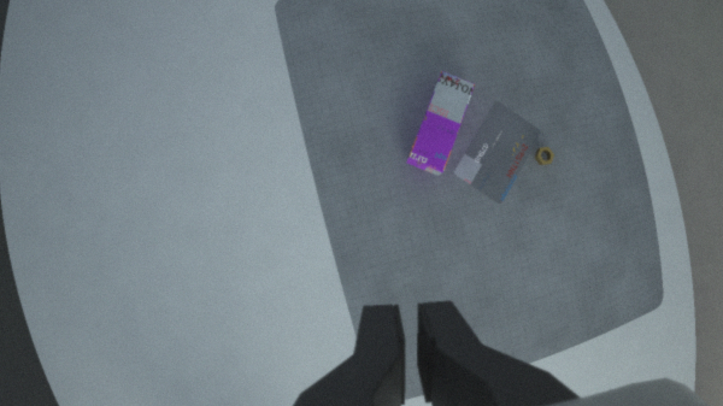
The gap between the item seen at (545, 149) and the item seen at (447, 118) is 8.2 centimeters.
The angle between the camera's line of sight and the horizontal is 86°.
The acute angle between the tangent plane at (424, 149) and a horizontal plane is 0°.
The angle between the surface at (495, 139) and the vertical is 90°.
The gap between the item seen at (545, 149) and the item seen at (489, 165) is 0.5 centimeters.
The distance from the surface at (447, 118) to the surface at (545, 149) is 10.3 centimeters.
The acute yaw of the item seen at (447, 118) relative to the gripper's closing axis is 66°.
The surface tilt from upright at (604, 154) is 90°.
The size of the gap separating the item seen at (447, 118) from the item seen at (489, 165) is 1.2 centimeters.
